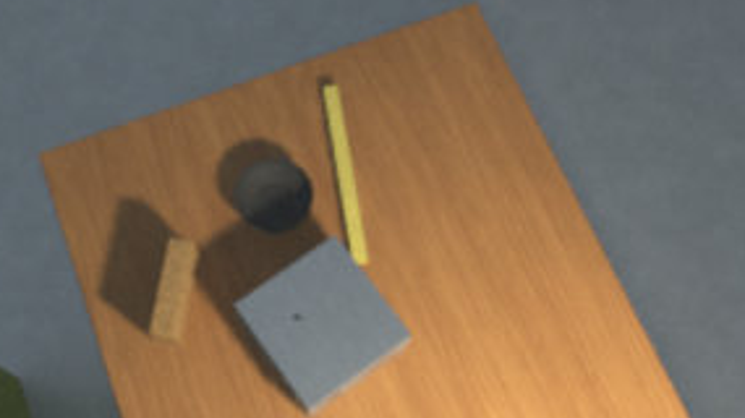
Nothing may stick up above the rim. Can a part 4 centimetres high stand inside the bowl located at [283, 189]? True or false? False
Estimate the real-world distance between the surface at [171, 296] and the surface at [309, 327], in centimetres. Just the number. 14
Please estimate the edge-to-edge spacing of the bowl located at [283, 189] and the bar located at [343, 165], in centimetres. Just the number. 3
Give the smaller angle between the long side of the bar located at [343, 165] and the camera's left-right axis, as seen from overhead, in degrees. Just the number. 80
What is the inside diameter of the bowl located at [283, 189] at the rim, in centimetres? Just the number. 8
